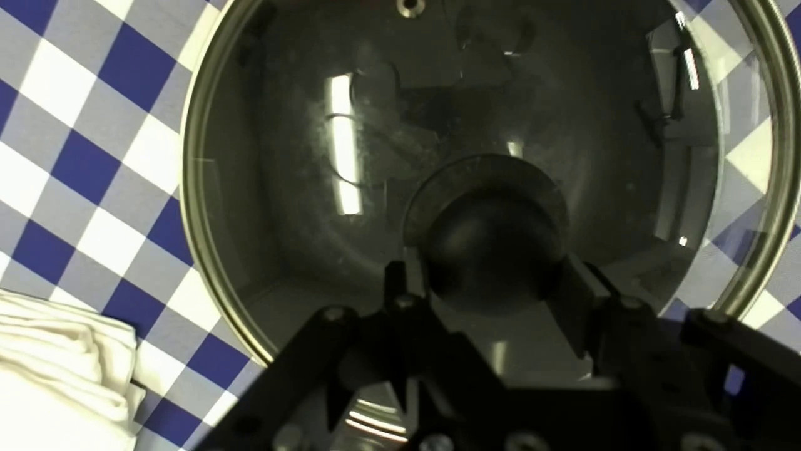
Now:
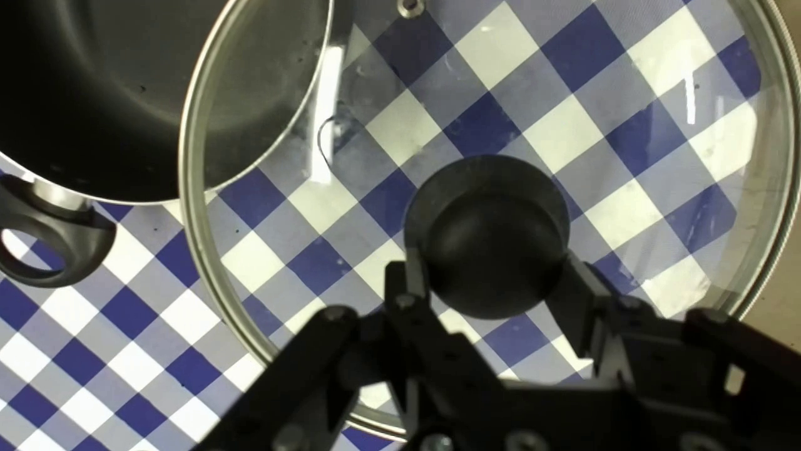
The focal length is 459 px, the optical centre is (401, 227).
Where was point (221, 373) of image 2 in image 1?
out of view
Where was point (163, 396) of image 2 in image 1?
out of view
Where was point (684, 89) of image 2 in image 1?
out of view
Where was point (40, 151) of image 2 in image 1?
hidden
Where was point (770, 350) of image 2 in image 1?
on the gripper
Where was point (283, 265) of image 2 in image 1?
hidden
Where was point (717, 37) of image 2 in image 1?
out of view
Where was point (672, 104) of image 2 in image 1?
out of view
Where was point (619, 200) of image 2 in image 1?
out of view
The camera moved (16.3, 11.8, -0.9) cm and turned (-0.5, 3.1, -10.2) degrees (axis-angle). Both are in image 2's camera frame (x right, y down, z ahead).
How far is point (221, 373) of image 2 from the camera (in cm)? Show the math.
Match in image 1: out of view, so can't triangulate
Depth by eye ≈ 44.0 cm
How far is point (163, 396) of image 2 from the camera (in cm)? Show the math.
Match in image 1: out of view, so can't triangulate
Depth by eye ≈ 45.7 cm
